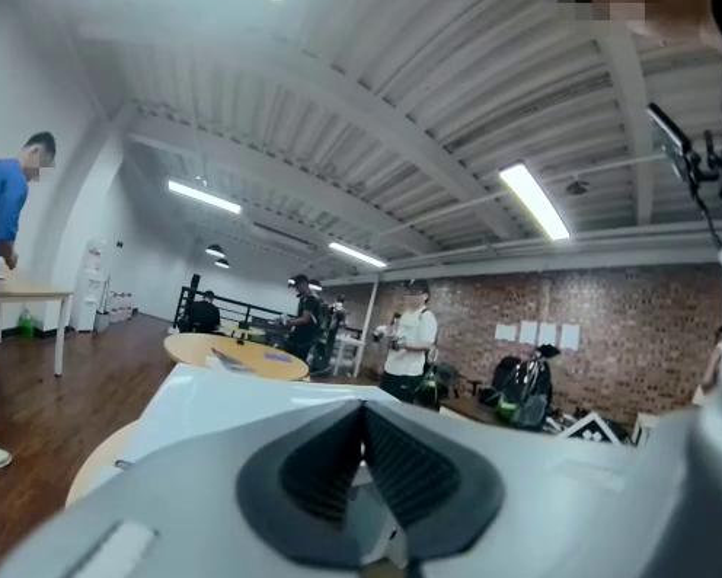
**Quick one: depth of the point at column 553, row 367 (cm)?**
179.3cm

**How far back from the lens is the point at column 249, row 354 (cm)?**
127.9cm

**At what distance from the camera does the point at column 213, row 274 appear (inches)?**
159.5in

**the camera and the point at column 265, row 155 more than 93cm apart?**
yes

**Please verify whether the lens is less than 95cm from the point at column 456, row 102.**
no

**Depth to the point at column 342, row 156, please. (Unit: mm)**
2203mm

